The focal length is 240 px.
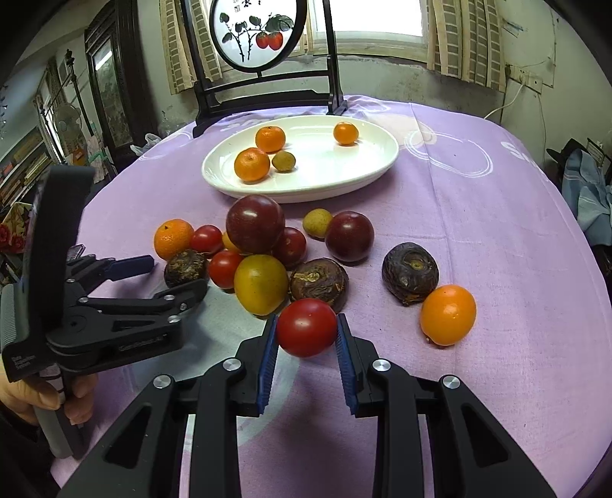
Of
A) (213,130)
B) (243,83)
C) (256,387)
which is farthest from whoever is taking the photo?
(213,130)

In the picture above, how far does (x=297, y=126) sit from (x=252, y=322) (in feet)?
1.098

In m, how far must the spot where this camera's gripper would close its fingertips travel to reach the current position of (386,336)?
0.056

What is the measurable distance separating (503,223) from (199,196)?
0.371 meters

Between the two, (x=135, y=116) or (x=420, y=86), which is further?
(x=135, y=116)

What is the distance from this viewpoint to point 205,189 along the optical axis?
289 millimetres

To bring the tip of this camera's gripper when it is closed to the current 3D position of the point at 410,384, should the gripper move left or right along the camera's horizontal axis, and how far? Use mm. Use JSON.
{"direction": "right", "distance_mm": 33}

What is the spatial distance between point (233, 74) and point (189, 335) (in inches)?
51.66

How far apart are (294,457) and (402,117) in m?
0.513

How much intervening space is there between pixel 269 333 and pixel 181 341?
6.2 cm

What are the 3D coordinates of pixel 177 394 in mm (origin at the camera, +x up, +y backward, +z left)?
(-46, -63, 45)

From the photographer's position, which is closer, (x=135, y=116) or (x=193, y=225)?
(x=193, y=225)

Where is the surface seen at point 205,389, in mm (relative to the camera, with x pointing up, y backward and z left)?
(-41, -62, 32)

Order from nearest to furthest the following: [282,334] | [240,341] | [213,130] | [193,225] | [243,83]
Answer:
[282,334], [240,341], [193,225], [243,83], [213,130]

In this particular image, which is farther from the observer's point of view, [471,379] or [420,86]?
[420,86]

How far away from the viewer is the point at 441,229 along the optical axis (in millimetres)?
198

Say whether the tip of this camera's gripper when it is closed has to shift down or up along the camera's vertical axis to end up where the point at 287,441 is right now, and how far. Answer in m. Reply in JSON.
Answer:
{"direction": "down", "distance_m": 0.068}

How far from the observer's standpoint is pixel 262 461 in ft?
0.325

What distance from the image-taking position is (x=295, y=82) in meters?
0.898

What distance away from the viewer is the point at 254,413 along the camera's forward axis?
0.208 feet

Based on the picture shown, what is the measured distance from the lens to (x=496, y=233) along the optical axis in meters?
0.182

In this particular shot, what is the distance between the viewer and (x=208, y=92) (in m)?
0.452

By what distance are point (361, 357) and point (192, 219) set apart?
242 millimetres

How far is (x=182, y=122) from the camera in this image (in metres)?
1.215

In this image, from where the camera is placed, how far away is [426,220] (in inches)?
8.19

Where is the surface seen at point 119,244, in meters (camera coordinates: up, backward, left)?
(0.023, -0.244, 0.255)

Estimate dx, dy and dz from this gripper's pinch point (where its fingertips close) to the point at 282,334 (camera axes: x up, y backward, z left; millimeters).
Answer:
(3, 23, 13)
